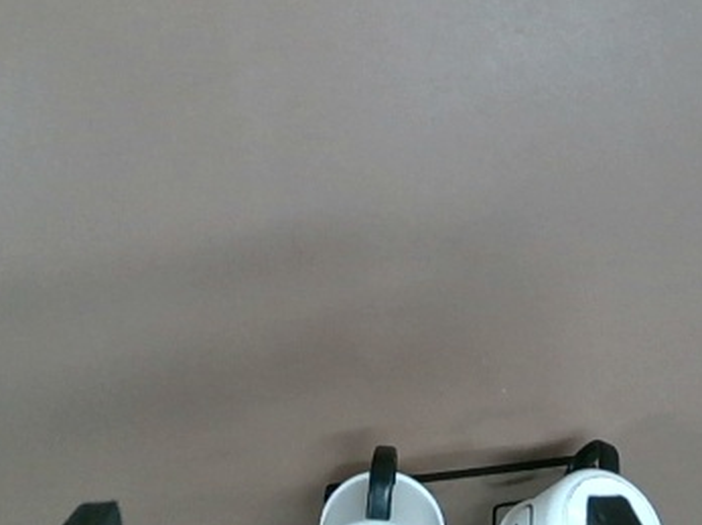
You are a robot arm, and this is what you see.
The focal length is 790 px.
Estimate the camera's range to the spot at column 431, row 140. Tell me briefly. Around 24.1 inches.
How far off is the spot at column 173, row 511 from whoever took this picture? Tell me briefly. Roughly 27.4 inches from the viewpoint.
Let me know the depth of the spot at column 185, row 459. Tell me briefly. It's about 26.9 inches away.
